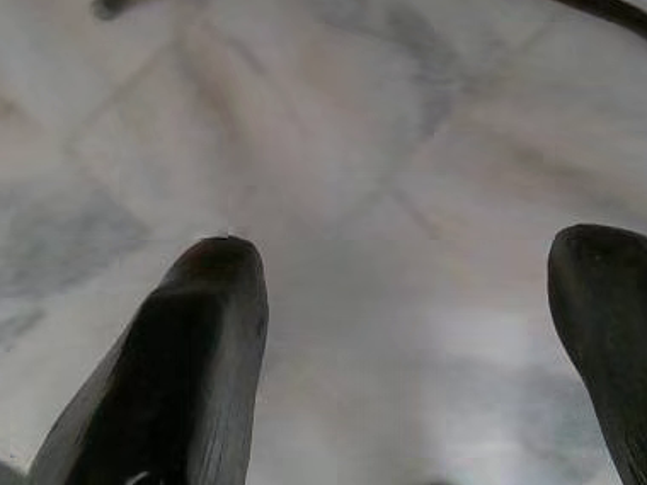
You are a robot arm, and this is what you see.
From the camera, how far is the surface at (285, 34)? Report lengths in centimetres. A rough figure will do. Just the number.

74

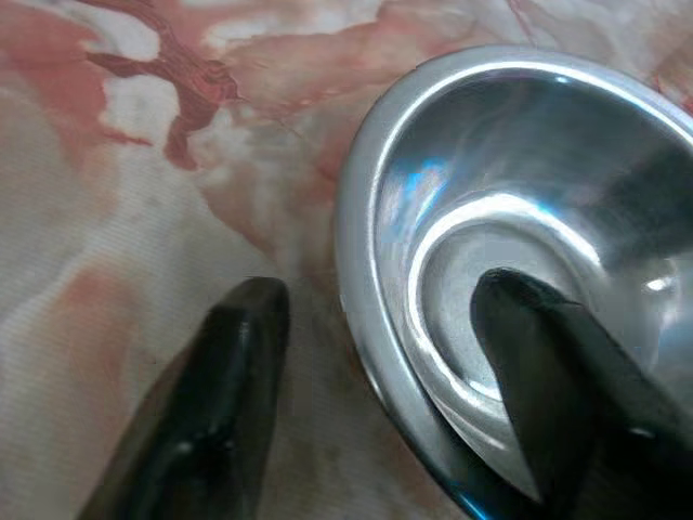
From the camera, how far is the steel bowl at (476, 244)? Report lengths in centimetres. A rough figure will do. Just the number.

14

